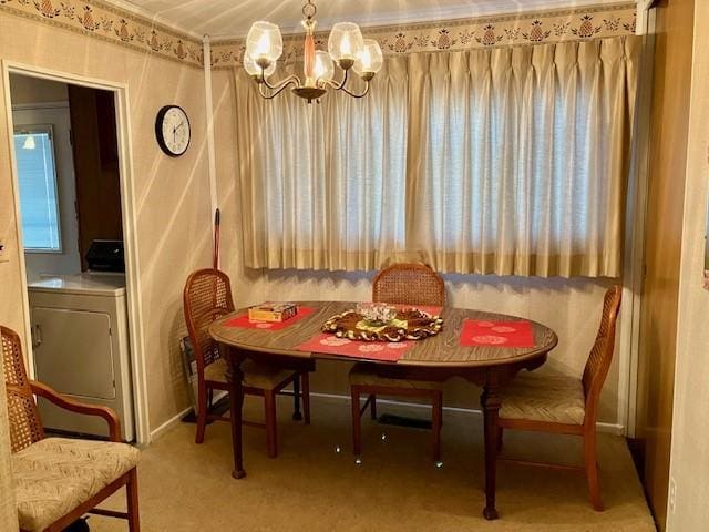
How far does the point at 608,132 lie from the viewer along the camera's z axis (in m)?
3.22

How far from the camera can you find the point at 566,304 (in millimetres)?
3506

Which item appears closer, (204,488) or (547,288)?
(204,488)

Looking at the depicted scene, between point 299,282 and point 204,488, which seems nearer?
point 204,488

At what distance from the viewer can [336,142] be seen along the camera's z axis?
3729mm

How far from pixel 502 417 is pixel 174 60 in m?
2.85

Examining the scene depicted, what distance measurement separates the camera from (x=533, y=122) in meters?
3.35

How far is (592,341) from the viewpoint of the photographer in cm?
349

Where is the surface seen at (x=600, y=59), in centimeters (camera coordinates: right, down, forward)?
(136, -114, 319)

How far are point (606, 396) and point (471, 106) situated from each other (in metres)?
1.93

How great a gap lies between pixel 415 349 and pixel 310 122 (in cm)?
183

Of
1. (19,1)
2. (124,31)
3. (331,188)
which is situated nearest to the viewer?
(19,1)

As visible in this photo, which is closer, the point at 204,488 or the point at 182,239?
the point at 204,488

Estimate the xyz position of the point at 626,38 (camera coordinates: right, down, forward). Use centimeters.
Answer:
(148, -124, 314)

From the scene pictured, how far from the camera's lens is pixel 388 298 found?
11.9 ft

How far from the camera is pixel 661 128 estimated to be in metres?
2.71

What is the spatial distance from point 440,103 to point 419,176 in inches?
17.9

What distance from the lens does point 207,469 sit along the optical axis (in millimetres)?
3117

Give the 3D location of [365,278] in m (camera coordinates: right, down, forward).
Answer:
(0.07, 0.09, 3.90)

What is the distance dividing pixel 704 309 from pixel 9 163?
2.75m

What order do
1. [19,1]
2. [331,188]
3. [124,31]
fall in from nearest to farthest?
[19,1], [124,31], [331,188]

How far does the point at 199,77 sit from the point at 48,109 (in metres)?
1.43

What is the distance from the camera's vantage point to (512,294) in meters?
3.60
